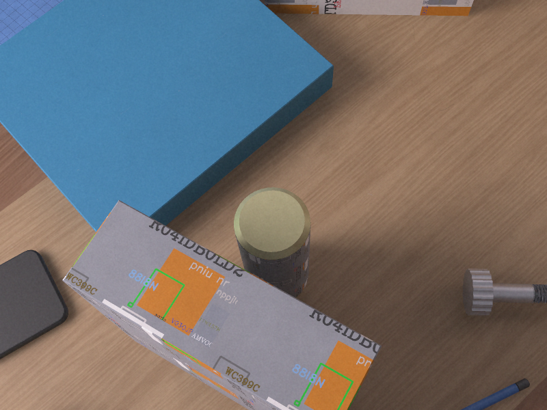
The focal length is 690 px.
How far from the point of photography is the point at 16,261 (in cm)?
60.1

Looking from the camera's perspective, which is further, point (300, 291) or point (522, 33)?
point (522, 33)

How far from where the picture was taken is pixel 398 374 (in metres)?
0.562

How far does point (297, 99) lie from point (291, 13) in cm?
12.1

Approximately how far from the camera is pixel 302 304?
0.390 metres

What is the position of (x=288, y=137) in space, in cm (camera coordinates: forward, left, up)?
(64.6, -1.4, 6.4)

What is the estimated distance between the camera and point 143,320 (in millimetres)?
390

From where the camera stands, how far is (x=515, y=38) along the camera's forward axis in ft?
2.219

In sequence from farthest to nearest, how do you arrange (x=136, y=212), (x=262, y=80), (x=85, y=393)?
(x=262, y=80) > (x=85, y=393) > (x=136, y=212)

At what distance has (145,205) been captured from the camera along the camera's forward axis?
0.584 m

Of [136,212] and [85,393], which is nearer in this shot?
[136,212]

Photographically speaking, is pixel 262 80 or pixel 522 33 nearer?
pixel 262 80

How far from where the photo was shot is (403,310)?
582 millimetres

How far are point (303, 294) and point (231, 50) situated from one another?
9.18 inches

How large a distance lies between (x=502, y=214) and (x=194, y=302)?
1.089ft

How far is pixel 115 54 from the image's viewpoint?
0.641 metres

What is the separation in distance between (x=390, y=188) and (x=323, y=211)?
65 mm

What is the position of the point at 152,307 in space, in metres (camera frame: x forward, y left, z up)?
(0.392, 0.069, -0.058)

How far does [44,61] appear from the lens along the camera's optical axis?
25.21 inches

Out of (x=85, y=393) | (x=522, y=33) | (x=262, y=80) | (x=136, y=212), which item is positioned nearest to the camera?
(x=136, y=212)

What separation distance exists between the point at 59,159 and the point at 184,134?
0.361ft

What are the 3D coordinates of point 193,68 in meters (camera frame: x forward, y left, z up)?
(0.632, 0.073, 0.125)

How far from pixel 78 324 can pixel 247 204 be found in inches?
8.29
